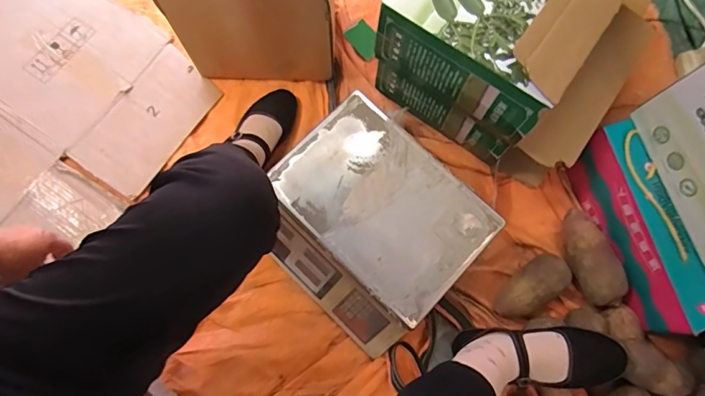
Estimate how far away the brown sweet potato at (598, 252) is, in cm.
73.5
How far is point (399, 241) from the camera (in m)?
0.677
